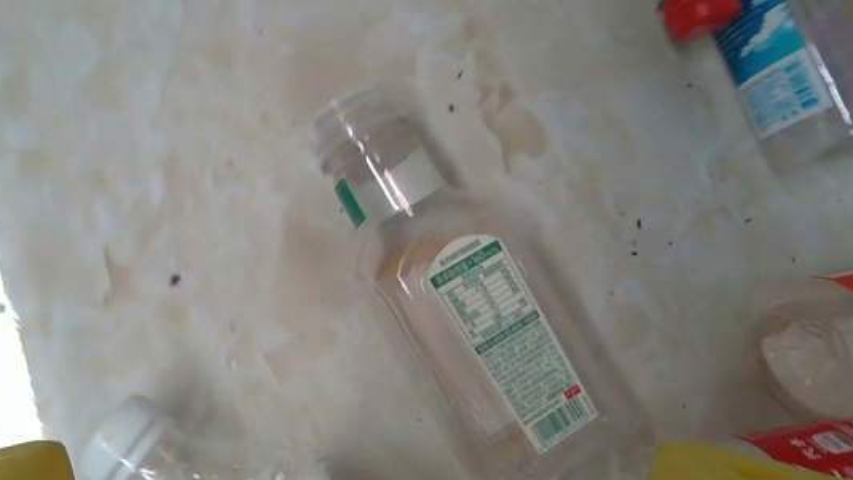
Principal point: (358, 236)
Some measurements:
1. Find the white label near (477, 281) in the camera frame (x right, y down, z forward) and report its coordinates in inches.
[1.6, 0.6, 8.6]
2. Where would the bottle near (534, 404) be in the camera's coordinate system (x right, y down, z forward)? Give x, y, z in inches.
[2.4, 2.2, 8.4]
